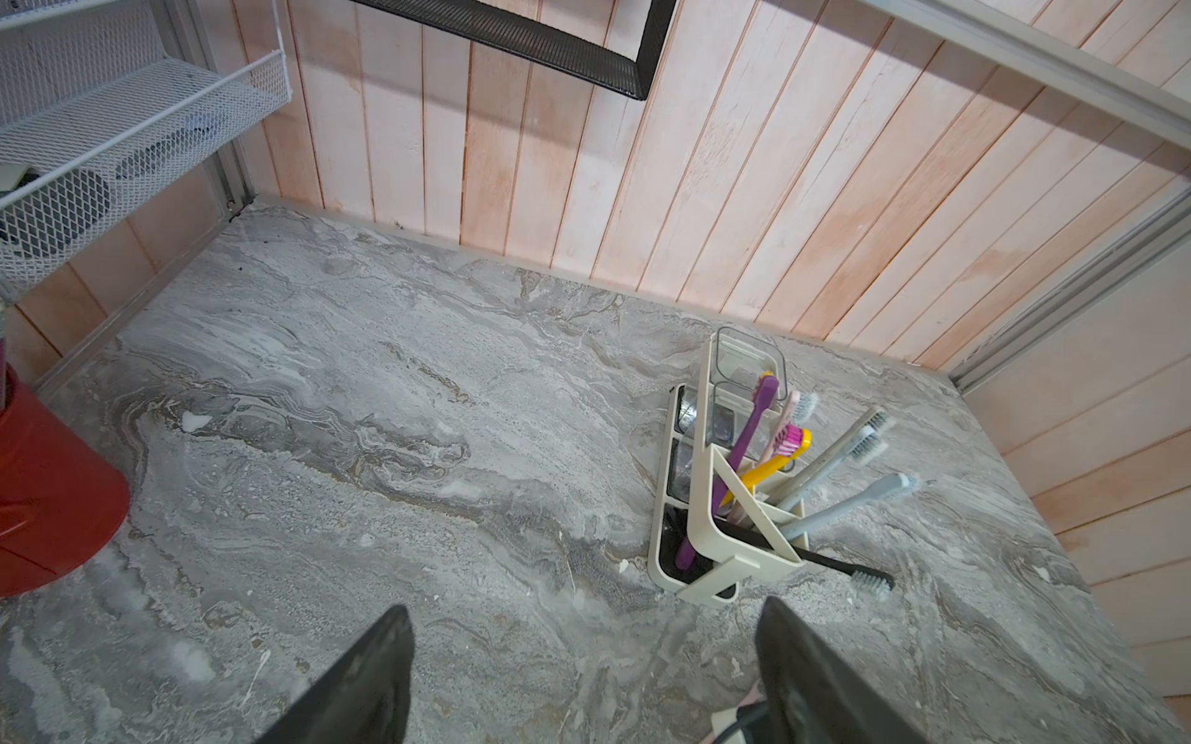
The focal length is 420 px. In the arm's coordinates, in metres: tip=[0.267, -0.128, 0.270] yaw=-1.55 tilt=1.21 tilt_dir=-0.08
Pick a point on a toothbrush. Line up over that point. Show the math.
Toothbrush: pixel (767, 385)
Where the gripper would land: (482, 720)
Gap right in the picture ≈ 0.163 m
Gap up in the picture ≈ 0.174 m
Picture right, in the arm's axes = (cos(yaw), sin(yaw)) = (cos(-1.55), sin(-1.55)) = (0.021, -1.000)
Picture up, in the arm's axes = (-sin(yaw), cos(yaw)) = (1.000, 0.021)
Move = gap right × picture right + gap up × picture up = 0.163 × (0.021, -1.000) + 0.174 × (1.000, 0.021) = (0.177, -0.159) m
Target = tip + move = (0.267, -0.128) + (0.177, -0.159) = (0.444, -0.287) m
Length of the move = √(0.177² + (-0.159)²) = 0.238 m
Lined up to begin with (within 0.02 m)? 0.238 ≥ 0.02, so no
